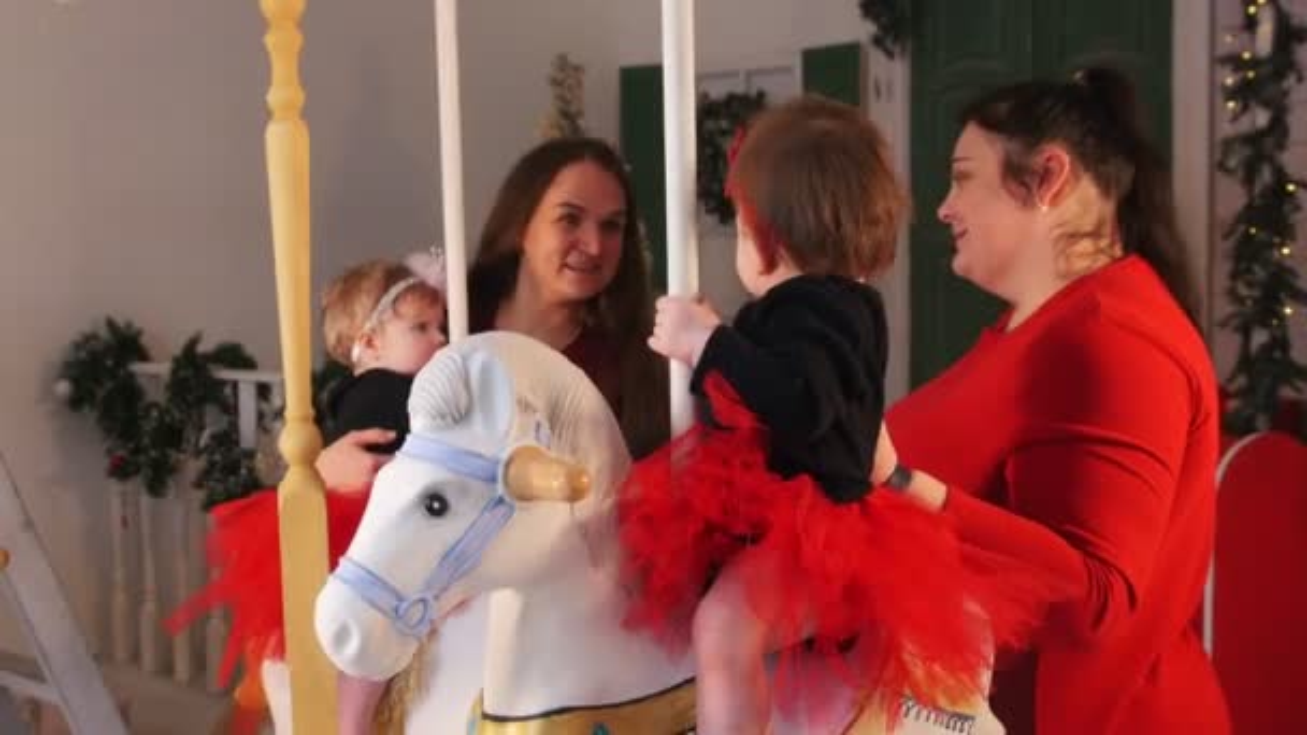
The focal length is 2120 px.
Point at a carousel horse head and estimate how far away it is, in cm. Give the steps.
Location: (471, 497)
Endpoints: (338, 665), (575, 368)
Size in the image = √((575 - 338)² + (665 - 368)²) = 380 px
Physical size ≈ 30.9 cm
Distance from the camera = focal length · physical size / size in the image = 2120 · 30.9 / 380 = 172.4 cm
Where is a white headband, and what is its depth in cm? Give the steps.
Location: (388, 301)
Endpoints: (351, 362), (441, 252)
Size in the image = √((441 - 351)² + (362 - 252)²) = 142 px
Physical size ≈ 16.3 cm
Distance from the camera = focal length · physical size / size in the image = 2120 · 16.3 / 142 = 243.4 cm
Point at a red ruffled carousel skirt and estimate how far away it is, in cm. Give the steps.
Location: (813, 566)
Endpoints: (628, 484), (1011, 643)
Size in the image = √((1011 - 628)² + (643 - 484)²) = 415 px
Physical size ≈ 35.4 cm
Distance from the camera = focal length · physical size / size in the image = 2120 · 35.4 / 415 = 180.8 cm
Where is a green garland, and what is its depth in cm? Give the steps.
Location: (166, 418)
Endpoints: (67, 351), (265, 484)
Size in the image = √((265 - 67)² + (484 - 351)²) = 239 px
Physical size ≈ 51.0 cm
Distance from the camera = focal length · physical size / size in the image = 2120 · 51.0 / 239 = 452.4 cm
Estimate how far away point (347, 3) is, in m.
5.418
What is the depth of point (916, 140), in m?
5.937
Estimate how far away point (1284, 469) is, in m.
3.660
